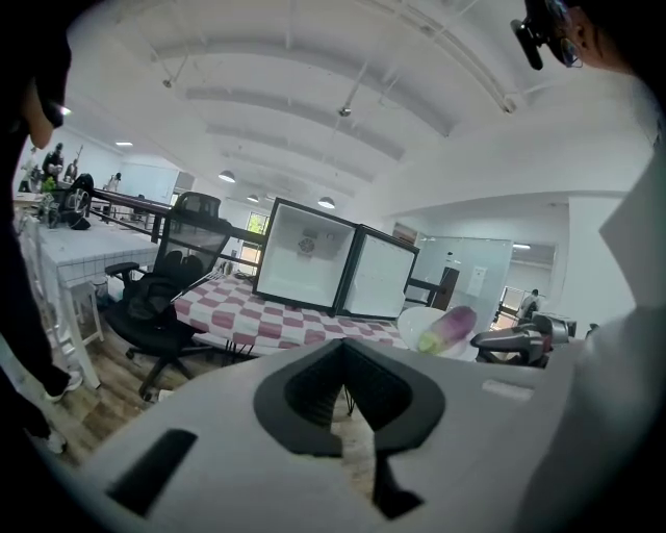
[request] please estimate depth for point (257, 236)
[reply] 1115 mm.
[request] Tell me how far into the scene point (470, 298) sits, measured from the camera.
[reply] 2907 mm.
[request] Checking: how far is point (245, 201) from point (470, 298)?
[reply] 7184 mm.
[request] Pick the farther one: point (245, 201) or point (352, 242).
[reply] Point (245, 201).
[request] Which has the lower depth value, point (195, 321) or point (376, 179)?
[reply] Point (195, 321).
[request] Point (262, 330): less than 300 mm from camera? Write 1 for yes and 0 for no.
[reply] 0
